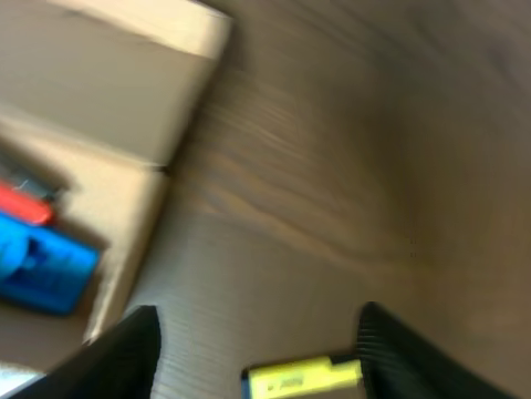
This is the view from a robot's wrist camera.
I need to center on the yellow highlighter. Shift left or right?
Right, I think.
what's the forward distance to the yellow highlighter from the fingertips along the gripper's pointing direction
Approximately 0.167m.
